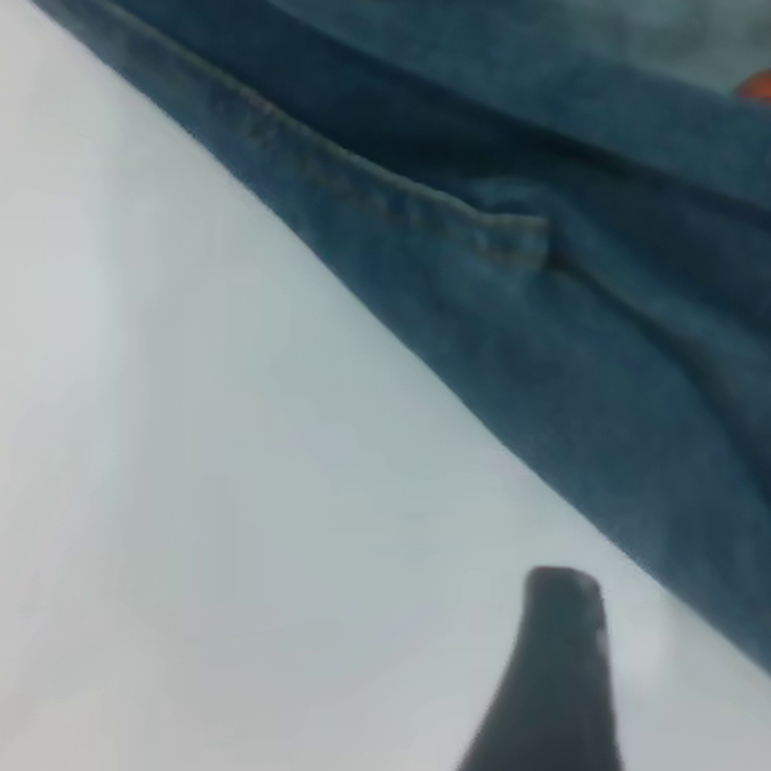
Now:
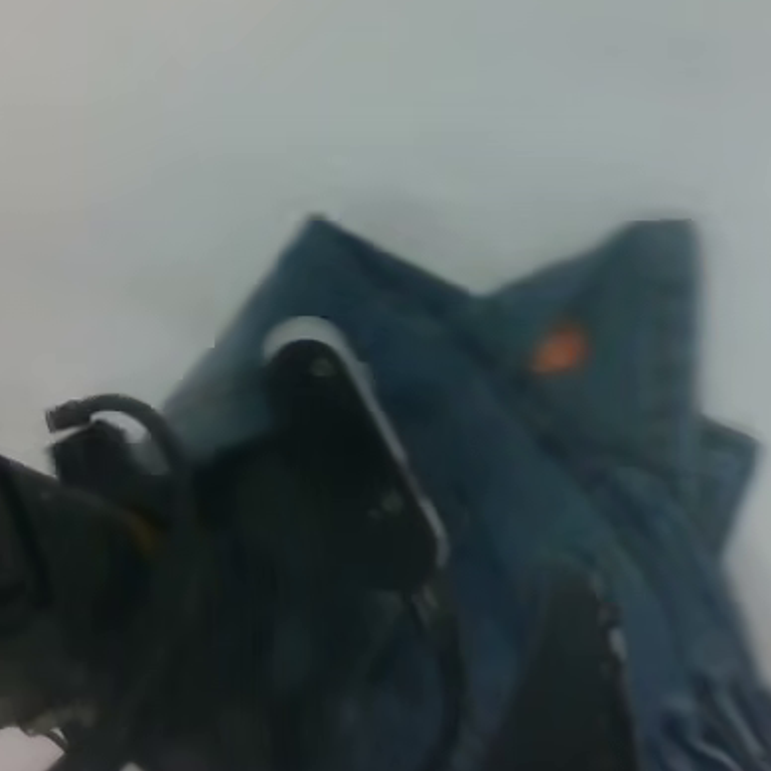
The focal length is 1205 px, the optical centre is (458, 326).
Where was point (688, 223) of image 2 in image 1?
out of view
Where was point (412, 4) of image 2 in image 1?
out of view
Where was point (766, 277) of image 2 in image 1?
out of view
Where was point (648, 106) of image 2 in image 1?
out of view
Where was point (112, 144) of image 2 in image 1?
out of view
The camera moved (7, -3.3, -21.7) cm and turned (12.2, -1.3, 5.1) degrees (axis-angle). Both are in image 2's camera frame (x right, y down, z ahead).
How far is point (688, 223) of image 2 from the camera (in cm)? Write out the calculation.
Match in image 1: out of view, so can't triangulate
Estimated depth ≈ 49.0 cm
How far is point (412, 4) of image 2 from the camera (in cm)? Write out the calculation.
Match in image 1: out of view, so can't triangulate
Estimated depth ≈ 56.5 cm
